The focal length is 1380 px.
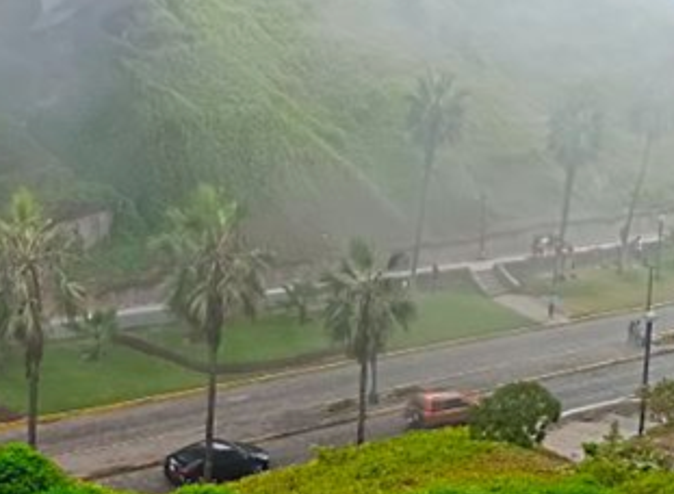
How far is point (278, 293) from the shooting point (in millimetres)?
43738

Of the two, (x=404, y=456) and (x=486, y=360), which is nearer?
(x=404, y=456)

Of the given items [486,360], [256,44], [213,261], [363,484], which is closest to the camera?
[363,484]

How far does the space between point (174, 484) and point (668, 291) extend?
2610cm

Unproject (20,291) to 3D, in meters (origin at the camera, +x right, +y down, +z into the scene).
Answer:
(-6.16, 0.87, 27.33)

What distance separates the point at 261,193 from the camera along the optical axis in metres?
46.5

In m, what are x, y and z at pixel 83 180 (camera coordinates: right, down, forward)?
(-7.76, -2.03, 42.89)

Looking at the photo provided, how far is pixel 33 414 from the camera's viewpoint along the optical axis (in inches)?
1152

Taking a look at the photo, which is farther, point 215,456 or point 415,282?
point 415,282

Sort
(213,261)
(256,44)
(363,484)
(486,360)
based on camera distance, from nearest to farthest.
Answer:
(363,484) < (213,261) < (486,360) < (256,44)

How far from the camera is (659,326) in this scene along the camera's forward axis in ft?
152

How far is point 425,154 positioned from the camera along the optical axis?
53.3 metres

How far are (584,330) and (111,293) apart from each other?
51.3 ft

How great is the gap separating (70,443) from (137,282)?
862 cm

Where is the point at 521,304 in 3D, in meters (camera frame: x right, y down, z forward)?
(6.43, 2.01, 47.83)

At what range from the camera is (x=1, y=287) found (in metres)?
27.4

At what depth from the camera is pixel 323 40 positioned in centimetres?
6237

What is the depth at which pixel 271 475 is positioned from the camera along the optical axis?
2197 centimetres

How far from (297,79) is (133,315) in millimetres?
19847

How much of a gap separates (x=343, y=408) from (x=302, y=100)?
21.9m

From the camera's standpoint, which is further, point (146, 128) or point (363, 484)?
point (146, 128)

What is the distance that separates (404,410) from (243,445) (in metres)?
5.38

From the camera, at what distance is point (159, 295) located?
4111cm
